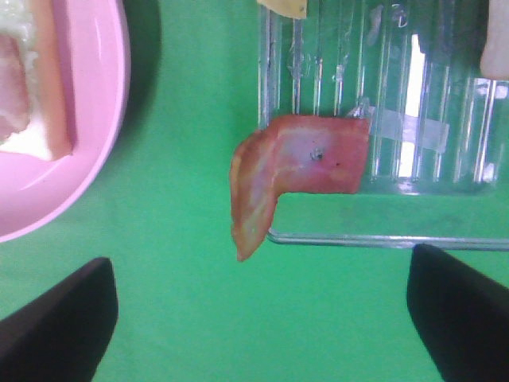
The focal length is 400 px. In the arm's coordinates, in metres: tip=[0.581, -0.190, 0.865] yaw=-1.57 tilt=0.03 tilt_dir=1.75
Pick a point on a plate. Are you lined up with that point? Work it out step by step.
Plate: at (37, 190)
Spot straight below the gripper: (255, 235)
Error right in the image ≈ -0.122 m
Error up in the image ≈ -0.017 m (measured in the arm's xy plane; from this camera angle, the point appears above the landing spot)
Image right, in the arm's axes = (cos(yaw), sin(yaw)) = (cos(-1.57), sin(-1.57)) = (0.001, -1.000)
Image up, in the arm's axes = (-sin(yaw), cos(yaw)) = (1.000, 0.001)
Move = error right · image right + error up · image up = -0.122 · (0.001, -1.000) + (-0.017) · (1.000, 0.001) = (-0.017, 0.122) m
New position = tip + move = (0.581, -0.190) + (-0.017, 0.122) = (0.564, -0.068) m
Distance to move = √((-0.017)² + 0.122²) = 0.123 m
Lined up (within 0.02 m)? 0.123 ≥ 0.02, so no
